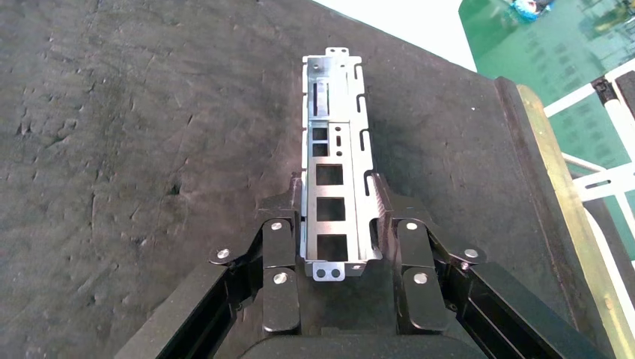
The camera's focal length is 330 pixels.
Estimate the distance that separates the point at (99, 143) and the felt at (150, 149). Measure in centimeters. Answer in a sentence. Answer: Between the point at (99, 143) and the felt at (150, 149), the distance is 2.0 cm.
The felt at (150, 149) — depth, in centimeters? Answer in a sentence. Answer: Seen from the camera, the felt at (150, 149) lies at a depth of 14.8 cm.
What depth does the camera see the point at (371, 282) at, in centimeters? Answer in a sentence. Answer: Measured from the camera, the point at (371, 282) is 17.2 cm away.
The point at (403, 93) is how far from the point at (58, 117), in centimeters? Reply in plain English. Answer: Straight-line distance, the point at (58, 117) to the point at (403, 93): 20.6 cm.
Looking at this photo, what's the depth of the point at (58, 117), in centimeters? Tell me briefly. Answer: The camera depth at the point at (58, 117) is 13.6 cm.
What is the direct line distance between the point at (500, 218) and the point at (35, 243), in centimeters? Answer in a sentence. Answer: The direct distance between the point at (500, 218) and the point at (35, 243) works out to 26.7 cm.
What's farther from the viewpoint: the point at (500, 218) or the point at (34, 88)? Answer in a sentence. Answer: Of the point at (500, 218) and the point at (34, 88), the camera is farther from the point at (500, 218).
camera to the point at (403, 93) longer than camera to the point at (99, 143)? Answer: Yep.
